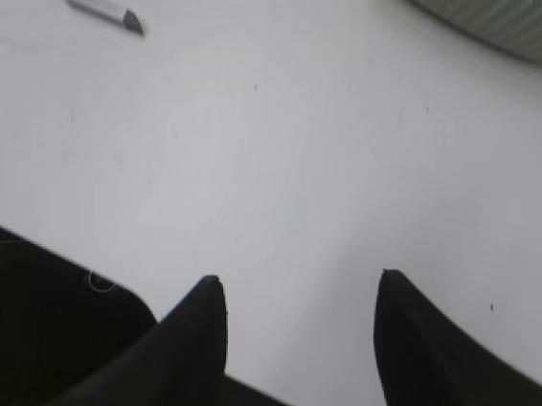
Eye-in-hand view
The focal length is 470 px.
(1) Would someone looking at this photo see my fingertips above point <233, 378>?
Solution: yes
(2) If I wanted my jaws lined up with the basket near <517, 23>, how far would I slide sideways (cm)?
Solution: right: 14.1 centimetres
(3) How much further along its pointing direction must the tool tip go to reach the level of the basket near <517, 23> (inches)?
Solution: 8.7 inches
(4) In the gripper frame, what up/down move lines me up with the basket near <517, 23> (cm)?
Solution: up: 5.8 centimetres
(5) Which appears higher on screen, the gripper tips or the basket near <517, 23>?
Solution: the basket near <517, 23>
